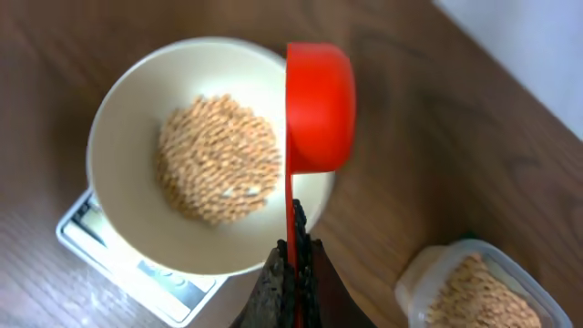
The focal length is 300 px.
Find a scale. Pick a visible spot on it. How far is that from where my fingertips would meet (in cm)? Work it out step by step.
Where the fingertips would meet: at (288, 271), depth ~ 9.5 cm
Scale: at (175, 294), depth ~ 27.8 cm
Forward = object depth - fingertip depth = 27.8 - 9.5 = 18.3 cm
Right of the fingertips ~ -10.7 cm
Down from the fingertips ~ 9.1 cm
Total distance = sqrt(forward**2 + right**2 + down**2) = sqrt(18.3**2 + (-10.7)**2 + 9.1**2) = 23.1 cm
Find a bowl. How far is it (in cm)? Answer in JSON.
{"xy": [207, 66], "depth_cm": 23.3}
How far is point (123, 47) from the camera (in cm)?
29.8
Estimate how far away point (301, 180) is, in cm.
25.3
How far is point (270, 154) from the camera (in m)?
0.274
